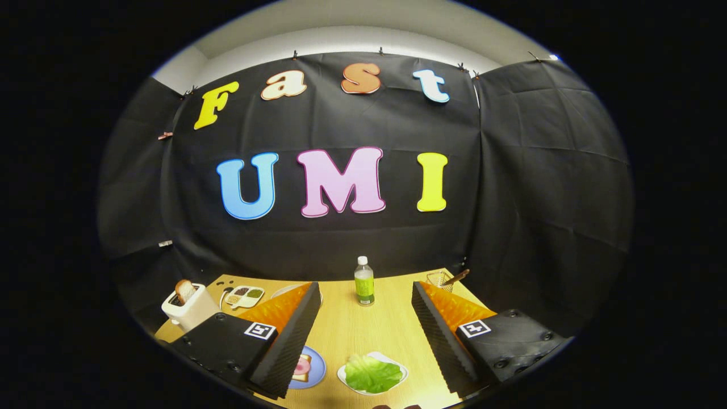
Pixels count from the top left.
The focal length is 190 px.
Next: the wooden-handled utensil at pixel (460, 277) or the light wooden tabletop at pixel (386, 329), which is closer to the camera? The light wooden tabletop
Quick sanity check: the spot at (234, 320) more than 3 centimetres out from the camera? Yes
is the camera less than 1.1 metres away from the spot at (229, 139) Yes
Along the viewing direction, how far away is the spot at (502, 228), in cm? 72.9 centimetres
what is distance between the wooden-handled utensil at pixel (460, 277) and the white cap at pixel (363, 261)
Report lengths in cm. 32.4 centimetres
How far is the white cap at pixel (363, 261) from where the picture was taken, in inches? 21.2 inches
